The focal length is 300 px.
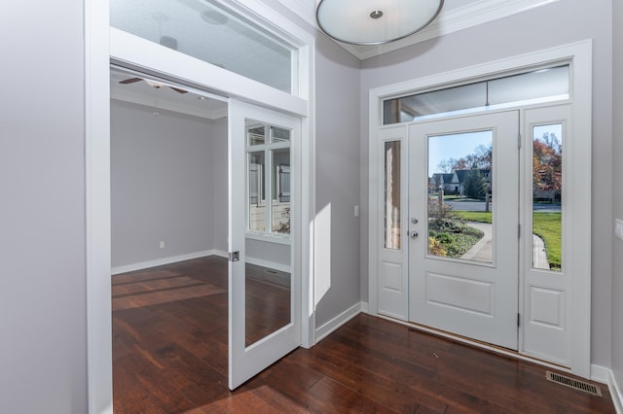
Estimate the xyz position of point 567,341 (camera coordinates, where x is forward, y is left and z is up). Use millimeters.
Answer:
(2406, -2049, -1081)

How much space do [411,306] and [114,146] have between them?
16.9 ft

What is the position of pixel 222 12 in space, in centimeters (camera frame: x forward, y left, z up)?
(213, 63, 139)

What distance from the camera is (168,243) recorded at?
5750 millimetres

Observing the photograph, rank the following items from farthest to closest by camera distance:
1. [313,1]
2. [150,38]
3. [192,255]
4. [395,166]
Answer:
[192,255], [395,166], [313,1], [150,38]

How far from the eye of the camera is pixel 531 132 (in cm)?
252

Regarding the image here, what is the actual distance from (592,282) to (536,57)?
5.99ft

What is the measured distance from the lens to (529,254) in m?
2.56

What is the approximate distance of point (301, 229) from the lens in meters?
2.74

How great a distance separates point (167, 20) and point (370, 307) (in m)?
3.22

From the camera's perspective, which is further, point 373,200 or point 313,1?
point 373,200

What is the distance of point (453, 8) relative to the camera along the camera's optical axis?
8.94ft

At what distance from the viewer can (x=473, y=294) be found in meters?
2.85

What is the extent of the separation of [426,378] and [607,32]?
9.54ft

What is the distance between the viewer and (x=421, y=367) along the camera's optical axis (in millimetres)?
2439

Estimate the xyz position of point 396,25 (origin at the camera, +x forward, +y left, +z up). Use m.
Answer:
(2.17, -0.62, 1.31)

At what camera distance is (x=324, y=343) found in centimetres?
284

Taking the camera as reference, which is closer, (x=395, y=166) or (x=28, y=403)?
(x=28, y=403)

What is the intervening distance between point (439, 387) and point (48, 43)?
9.97ft

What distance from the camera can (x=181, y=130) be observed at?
5.87m

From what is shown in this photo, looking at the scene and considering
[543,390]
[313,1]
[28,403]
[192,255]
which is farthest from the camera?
[192,255]

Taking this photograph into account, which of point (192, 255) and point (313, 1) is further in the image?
point (192, 255)

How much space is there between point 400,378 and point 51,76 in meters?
2.80
